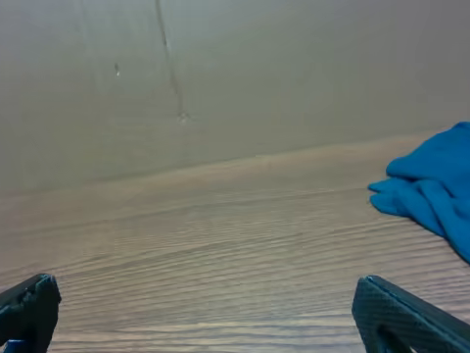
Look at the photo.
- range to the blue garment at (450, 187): 38.1 cm.
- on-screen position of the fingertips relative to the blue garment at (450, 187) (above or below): Below.
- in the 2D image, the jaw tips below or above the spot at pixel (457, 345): Above.
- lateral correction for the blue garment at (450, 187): Right.
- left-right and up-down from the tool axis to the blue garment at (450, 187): 29.5 cm to the right and 10.1 cm down.
